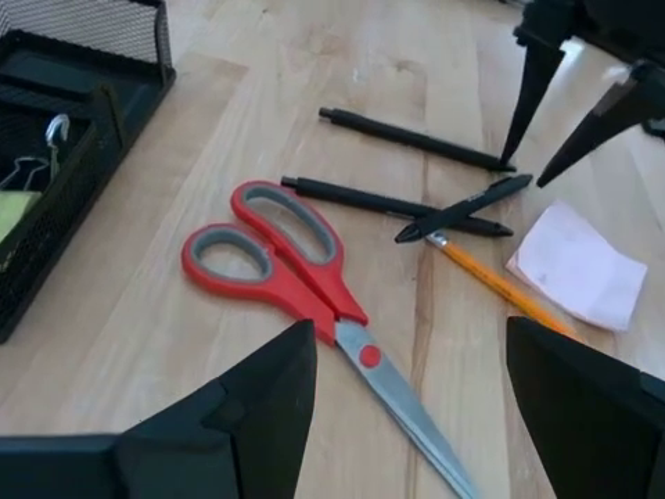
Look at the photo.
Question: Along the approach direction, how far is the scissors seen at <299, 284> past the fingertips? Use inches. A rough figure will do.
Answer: ~4 in

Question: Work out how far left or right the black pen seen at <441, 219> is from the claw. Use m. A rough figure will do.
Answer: right 0.03 m

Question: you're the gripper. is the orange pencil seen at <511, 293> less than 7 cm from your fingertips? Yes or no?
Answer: no

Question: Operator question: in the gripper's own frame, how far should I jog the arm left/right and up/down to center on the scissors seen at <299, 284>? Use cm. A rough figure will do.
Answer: left 4 cm, down 3 cm

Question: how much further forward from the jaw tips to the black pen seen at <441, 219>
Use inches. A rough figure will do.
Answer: ~6 in

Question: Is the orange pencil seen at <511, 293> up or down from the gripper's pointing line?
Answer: down

